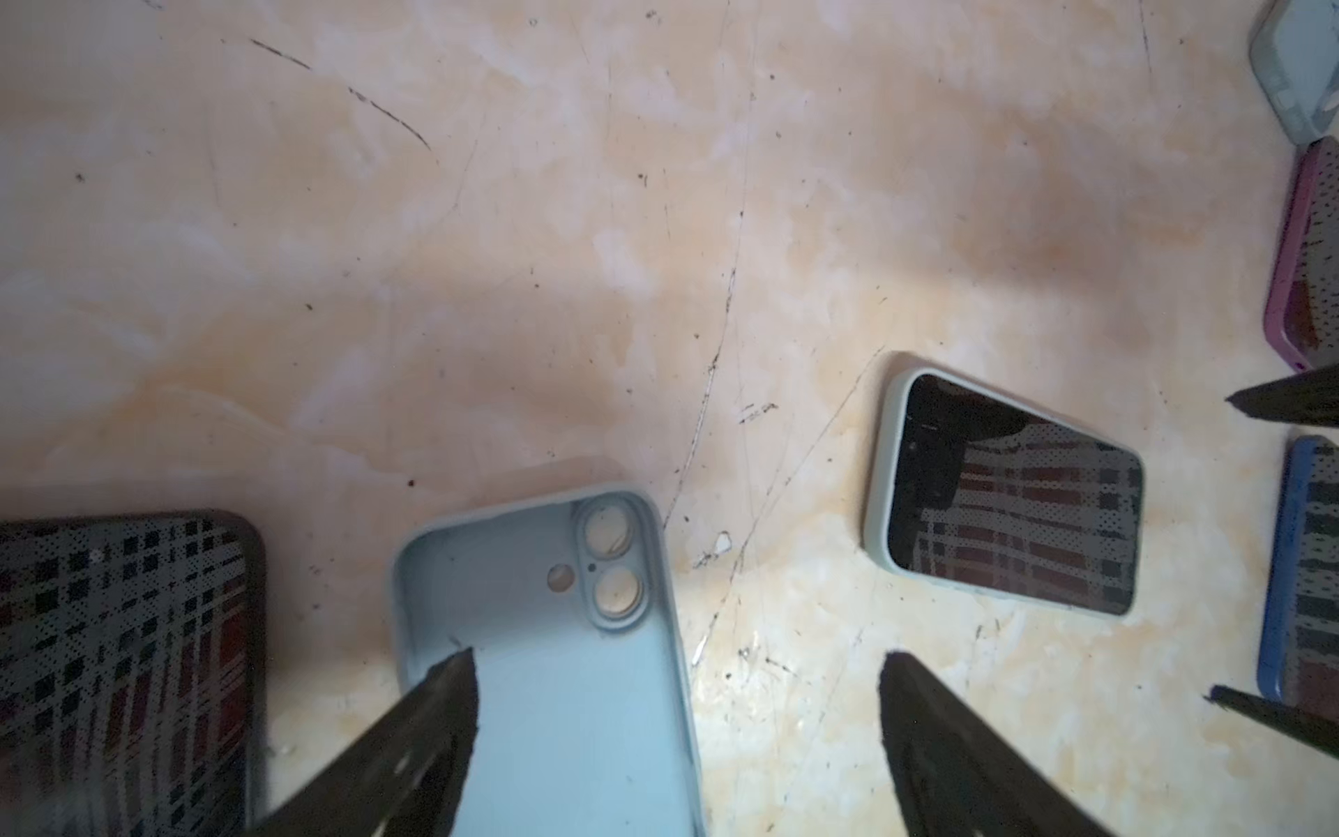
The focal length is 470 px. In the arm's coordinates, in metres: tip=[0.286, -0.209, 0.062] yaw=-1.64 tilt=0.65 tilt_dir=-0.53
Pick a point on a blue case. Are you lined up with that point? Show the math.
Blue case: at (558, 688)
Where the gripper would land if it went straight down: (617, 609)
Gap right in the picture ≈ -0.018 m
Gap up in the picture ≈ -0.019 m
Picture right, in the arm's axes = (cos(yaw), sin(yaw)) = (cos(-1.64), sin(-1.64)) = (-0.069, -0.998)
Picture up, in the arm's axes = (-sin(yaw), cos(yaw)) = (0.998, -0.069)
Move = gap right · picture right + gap up · picture up = -0.018 · (-0.069, -0.998) + (-0.019) · (0.998, -0.069) = (-0.018, 0.019) m
Target = tip + move = (0.286, -0.209) + (-0.018, 0.019) = (0.268, -0.190) m
Distance to move = √((-0.018)² + 0.019²) = 0.026 m
Lined up (within 0.02 m)? 0.026 ≥ 0.02, so no
